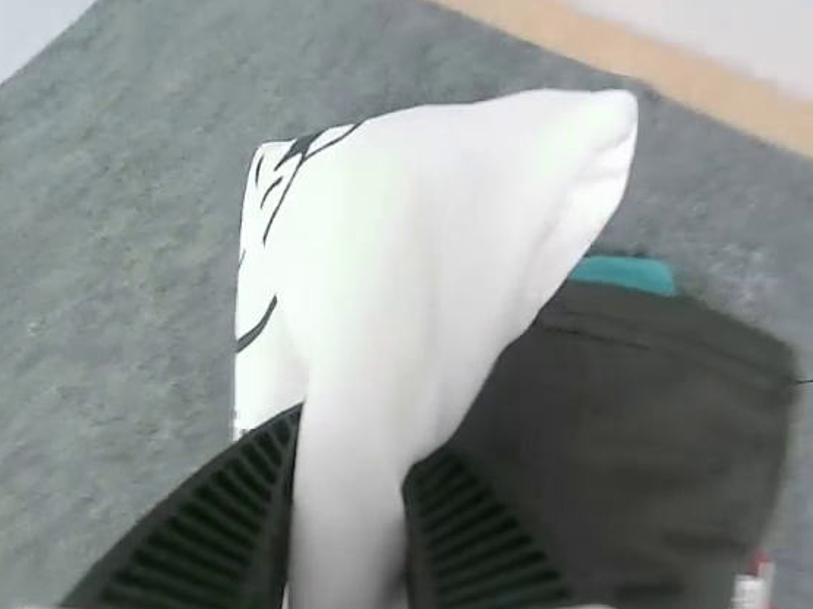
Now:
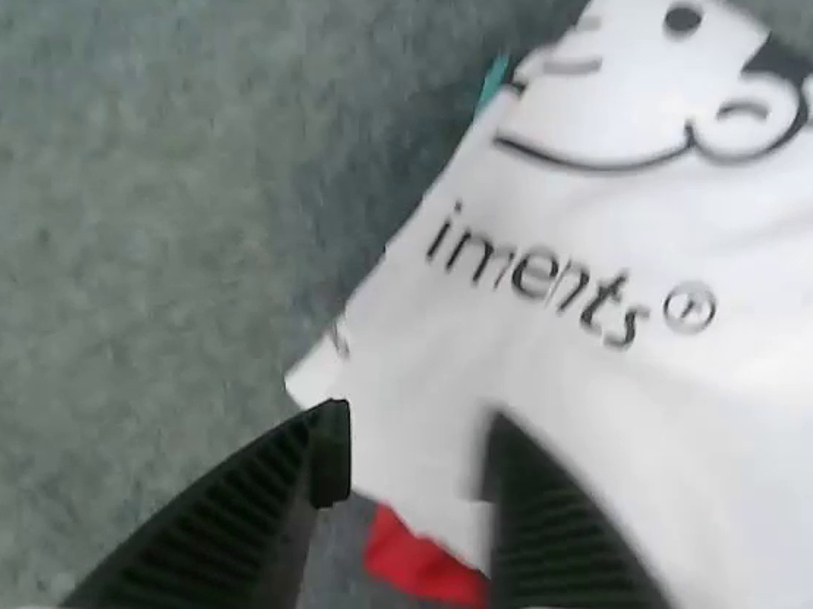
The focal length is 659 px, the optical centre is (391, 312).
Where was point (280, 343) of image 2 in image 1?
hidden
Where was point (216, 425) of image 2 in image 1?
out of view
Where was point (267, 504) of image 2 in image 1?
on the gripper
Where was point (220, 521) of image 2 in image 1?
on the gripper
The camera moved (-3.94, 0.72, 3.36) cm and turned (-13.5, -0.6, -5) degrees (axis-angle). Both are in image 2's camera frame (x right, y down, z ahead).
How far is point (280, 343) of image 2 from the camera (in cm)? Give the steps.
Match in image 1: hidden, so can't triangulate
Depth ~ 24.8 cm
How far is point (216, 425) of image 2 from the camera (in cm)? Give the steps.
Match in image 1: out of view, so can't triangulate
Depth ~ 24.9 cm
